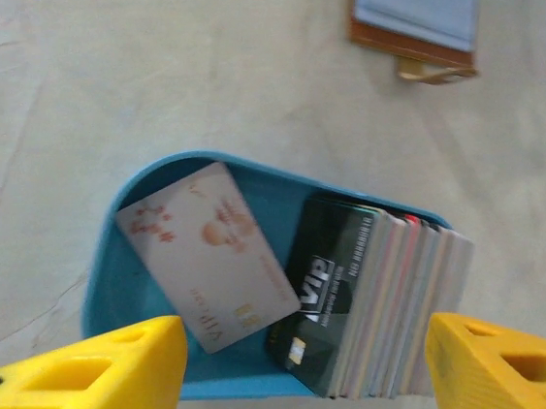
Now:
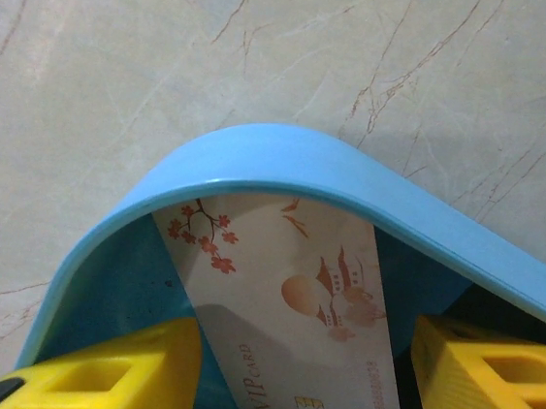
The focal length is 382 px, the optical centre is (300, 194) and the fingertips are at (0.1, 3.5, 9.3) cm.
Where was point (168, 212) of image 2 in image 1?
[128, 219]
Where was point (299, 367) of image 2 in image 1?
[228, 285]
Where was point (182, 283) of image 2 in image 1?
[145, 264]
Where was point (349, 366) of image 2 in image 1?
[252, 266]
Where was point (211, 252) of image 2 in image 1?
[158, 232]
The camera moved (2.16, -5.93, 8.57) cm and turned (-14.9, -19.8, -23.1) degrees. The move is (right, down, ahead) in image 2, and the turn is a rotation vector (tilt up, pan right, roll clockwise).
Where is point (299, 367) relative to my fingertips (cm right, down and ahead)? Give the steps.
In image 1: (228, 285)
Lens distortion: small
Without the rotation = (228, 285) rotated by (14.9, 19.8, 23.1) degrees = (349, 177)
Disparity in y = 177 - 367 = -190 px
Pixels from centre = 177 - 194 = -17 px
Depth = (focal length * move down - pixels from centre * move ahead) / disparity = (382 * (-5.93) - (-17) * 8.57) / (-190) = (-2265.26 - (-145.69)) / (-190) = -2119.57 / (-190) = 11.2 cm
Right of the camera = (x - centre x) * depth / focal length = (299 - 300) * 11.2 / 382 = 0.0 cm
Down from the camera = (y - centre y) * depth / focal length = (367 - 194) * 11.2 / 382 = 5.1 cm
From the fingertips = (right, down, depth) - fingertips = (0.0, 5.1, 11.2) - (0.1, 3.5, 9.3) = (-0.1, 1.6, 1.9) cm
Is that point where the fingertips would close? no
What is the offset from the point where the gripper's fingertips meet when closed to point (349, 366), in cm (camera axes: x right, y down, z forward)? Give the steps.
In image 1: (252, 266)
Lens distortion: small
Without the rotation = (252, 266) rotated by (14.9, 19.8, 23.1) degrees = (378, 170)
Disparity in y = 170 - 366 = -196 px
Pixels from centre = 170 - 194 = -24 px
Depth = (focal length * move down - pixels from centre * move ahead) / disparity = (382 * (-5.93) - (-24) * 8.57) / (-196) = (-2265.26 - (-205.68)) / (-196) = -2059.58 / (-196) = 10.5 cm
Right of the camera = (x - centre x) * depth / focal length = (349 - 300) * 10.5 / 382 = 1.3 cm
Down from the camera = (y - centre y) * depth / focal length = (366 - 194) * 10.5 / 382 = 4.7 cm
From the fingertips = (right, down, depth) - fingertips = (1.3, 4.7, 10.5) - (0.1, 3.5, 9.3) = (1.2, 1.2, 1.2) cm
Is that point where the fingertips would close? maybe
